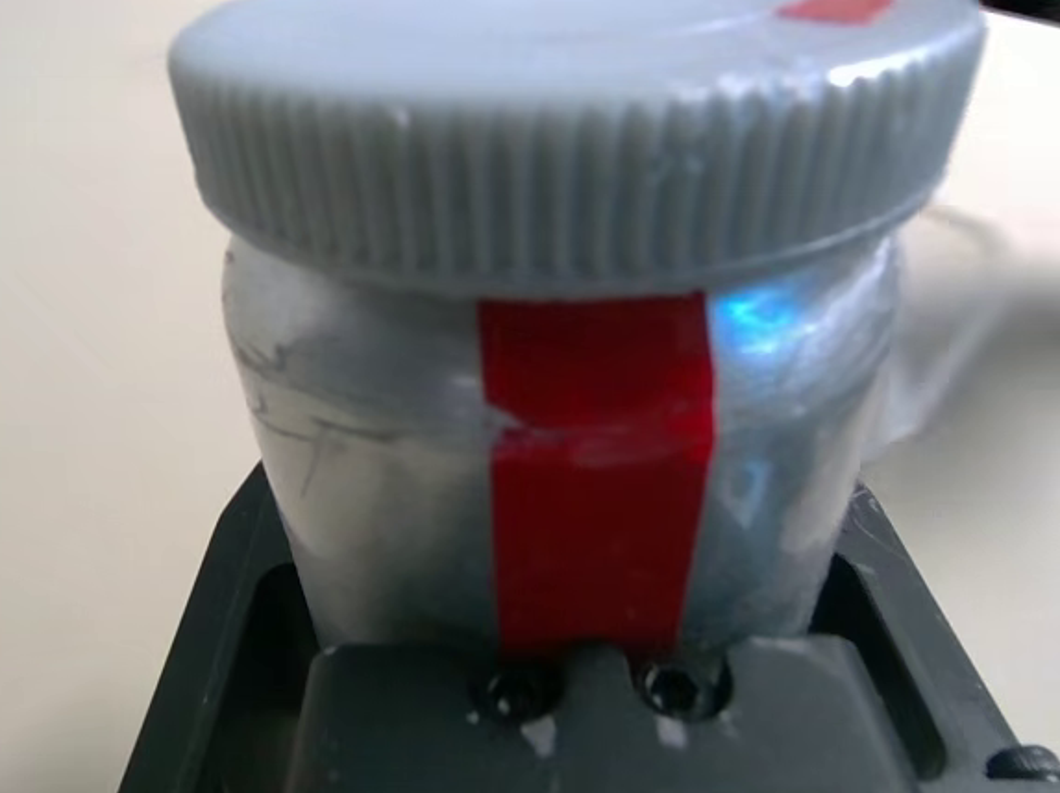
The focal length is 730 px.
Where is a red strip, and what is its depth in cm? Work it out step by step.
Pixel: (605, 381)
Opposite edges: (493, 480), (705, 472)
Size in pixels = √((705 - 493)² + (480 - 472)²) = 212 px
Real size ≈ 1.7 cm
Distance from the camera = focal length · real size / size in pixels = 730 · 1.7 / 212 = 5.9 cm
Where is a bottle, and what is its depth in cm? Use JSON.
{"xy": [563, 206], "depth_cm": 4.9}
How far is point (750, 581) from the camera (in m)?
0.066
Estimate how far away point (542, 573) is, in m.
0.062
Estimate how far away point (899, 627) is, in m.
0.074
